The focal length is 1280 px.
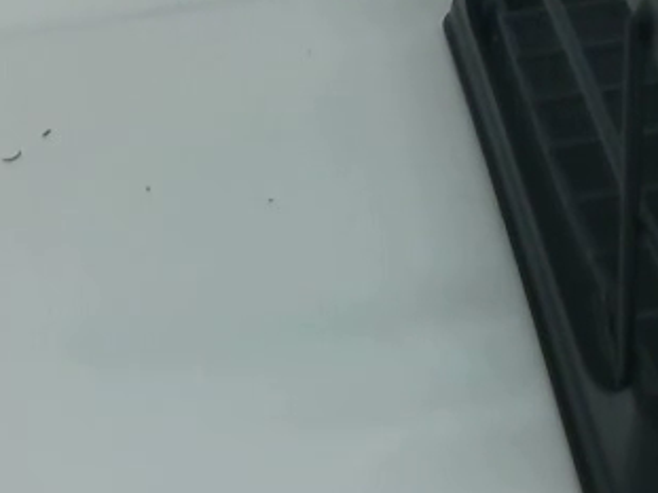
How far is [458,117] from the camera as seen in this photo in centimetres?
50.7

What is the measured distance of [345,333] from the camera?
0.407m

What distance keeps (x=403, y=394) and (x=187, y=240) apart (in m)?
0.110

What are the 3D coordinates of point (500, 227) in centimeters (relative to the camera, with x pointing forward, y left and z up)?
(44.5, -5.8, 0.6)

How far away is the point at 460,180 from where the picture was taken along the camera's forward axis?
0.471 meters

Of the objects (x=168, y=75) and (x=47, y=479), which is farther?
(x=168, y=75)

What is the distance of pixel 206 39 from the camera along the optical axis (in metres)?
0.567

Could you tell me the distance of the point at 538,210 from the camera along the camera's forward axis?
414 millimetres

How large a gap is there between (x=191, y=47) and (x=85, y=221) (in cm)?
12.7

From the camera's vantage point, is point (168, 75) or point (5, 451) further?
point (168, 75)

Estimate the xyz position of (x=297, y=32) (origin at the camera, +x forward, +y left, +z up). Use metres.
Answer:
(0.566, 0.014, 0.091)

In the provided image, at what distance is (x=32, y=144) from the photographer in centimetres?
50.6

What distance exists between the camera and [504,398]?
37.7 centimetres

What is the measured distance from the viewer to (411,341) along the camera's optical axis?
40.2 cm

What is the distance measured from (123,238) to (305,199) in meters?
0.067

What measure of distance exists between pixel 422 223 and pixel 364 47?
125 mm

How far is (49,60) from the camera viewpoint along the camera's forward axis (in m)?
0.561

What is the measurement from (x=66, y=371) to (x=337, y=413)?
88mm

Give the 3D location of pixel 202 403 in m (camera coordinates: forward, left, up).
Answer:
(0.383, 0.038, -0.047)

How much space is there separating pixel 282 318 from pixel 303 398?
39 mm
